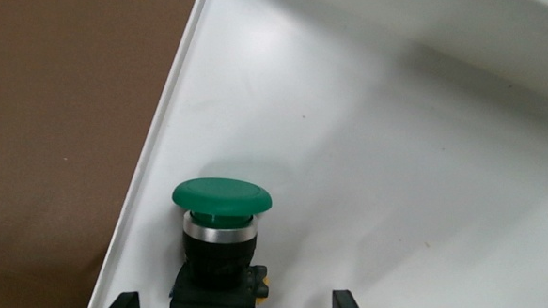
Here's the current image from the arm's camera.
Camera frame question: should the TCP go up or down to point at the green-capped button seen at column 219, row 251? up
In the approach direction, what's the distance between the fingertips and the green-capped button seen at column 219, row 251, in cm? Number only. 0.7
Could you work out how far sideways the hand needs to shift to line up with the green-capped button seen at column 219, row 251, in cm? left: 0.8
